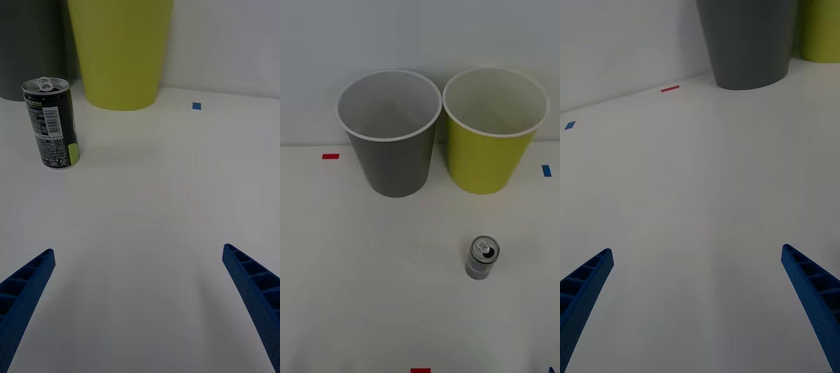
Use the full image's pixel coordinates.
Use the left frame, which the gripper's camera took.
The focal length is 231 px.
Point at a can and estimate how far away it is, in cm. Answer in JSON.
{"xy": [52, 125], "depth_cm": 26.5}
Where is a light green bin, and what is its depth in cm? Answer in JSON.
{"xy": [119, 53], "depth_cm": 38.8}
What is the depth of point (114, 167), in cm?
31.9
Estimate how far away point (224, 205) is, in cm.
27.3
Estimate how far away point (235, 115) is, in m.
0.481
